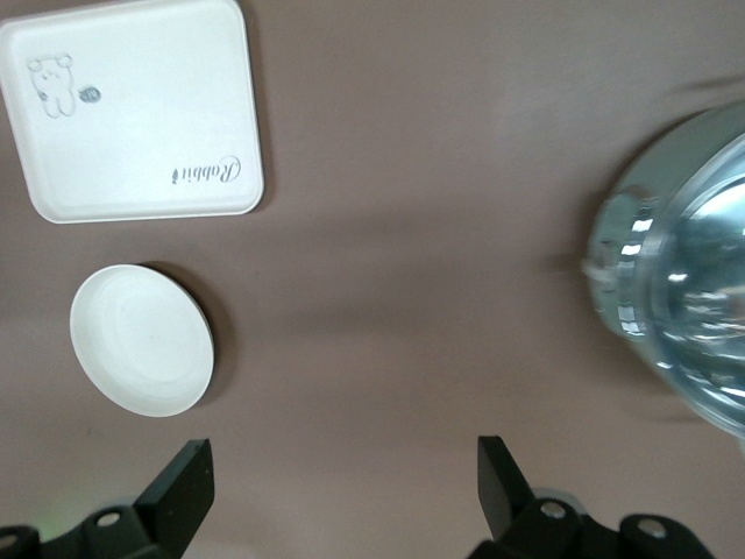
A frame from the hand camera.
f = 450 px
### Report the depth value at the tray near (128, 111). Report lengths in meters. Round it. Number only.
0.49

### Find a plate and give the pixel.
(143, 339)

